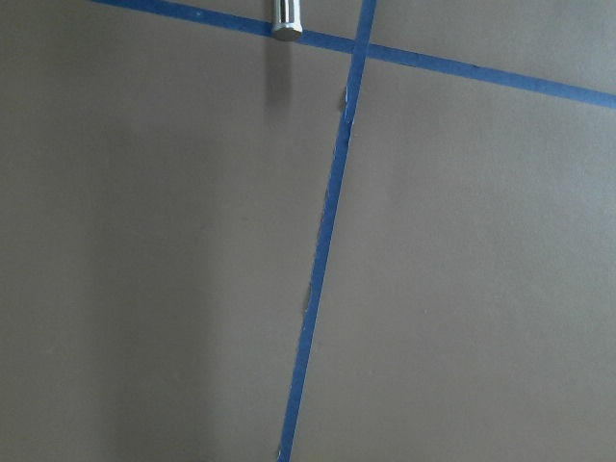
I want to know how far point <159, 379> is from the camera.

~0.347 m

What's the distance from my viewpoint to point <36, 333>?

~0.336 m

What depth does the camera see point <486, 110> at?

~0.341 m

